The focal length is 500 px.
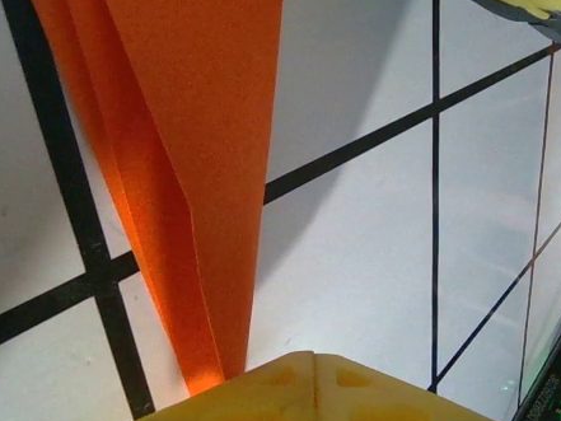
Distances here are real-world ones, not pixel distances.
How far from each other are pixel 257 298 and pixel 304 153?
3.0 centimetres

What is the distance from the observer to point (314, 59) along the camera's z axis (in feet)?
0.317

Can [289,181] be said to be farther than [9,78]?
Yes

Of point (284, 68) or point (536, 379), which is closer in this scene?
point (284, 68)

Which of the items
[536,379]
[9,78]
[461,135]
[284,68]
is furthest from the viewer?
[536,379]

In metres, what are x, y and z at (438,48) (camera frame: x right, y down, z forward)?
(0.042, -0.043, 0.130)

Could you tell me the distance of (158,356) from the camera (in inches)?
3.36

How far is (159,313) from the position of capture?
0.082m

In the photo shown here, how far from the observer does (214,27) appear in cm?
7.4

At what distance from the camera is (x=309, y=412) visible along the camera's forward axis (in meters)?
0.070

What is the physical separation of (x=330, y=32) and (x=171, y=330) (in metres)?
0.063

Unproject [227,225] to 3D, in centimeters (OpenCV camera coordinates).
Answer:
(-0.9, 0.2, 8.3)

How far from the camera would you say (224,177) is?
80 millimetres

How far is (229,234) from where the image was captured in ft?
0.276

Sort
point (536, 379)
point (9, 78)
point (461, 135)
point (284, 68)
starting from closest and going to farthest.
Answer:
1. point (9, 78)
2. point (284, 68)
3. point (461, 135)
4. point (536, 379)

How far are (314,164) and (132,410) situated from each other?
2.20 inches

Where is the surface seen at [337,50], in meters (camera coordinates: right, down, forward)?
(0.012, -0.033, 0.101)

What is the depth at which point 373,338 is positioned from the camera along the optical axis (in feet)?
0.453

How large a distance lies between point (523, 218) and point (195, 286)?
0.584ft

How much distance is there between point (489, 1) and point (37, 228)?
8.4cm

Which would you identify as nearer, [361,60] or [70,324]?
[70,324]

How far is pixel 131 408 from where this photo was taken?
8.4 cm

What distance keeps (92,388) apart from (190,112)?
0.144 ft
